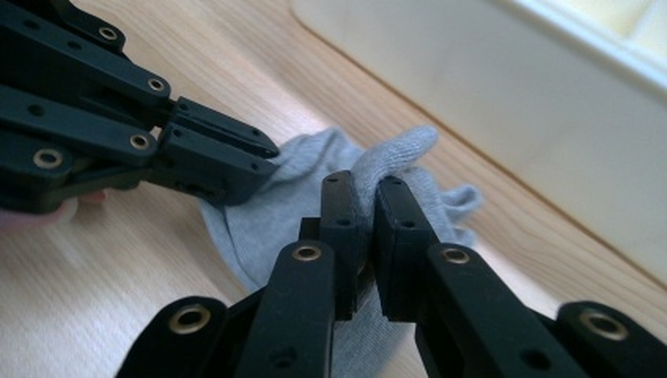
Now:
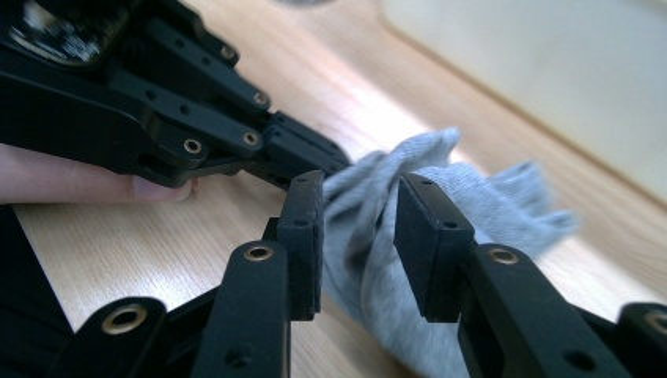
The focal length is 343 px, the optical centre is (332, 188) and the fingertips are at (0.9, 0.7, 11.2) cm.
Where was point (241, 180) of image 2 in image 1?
[148, 191]
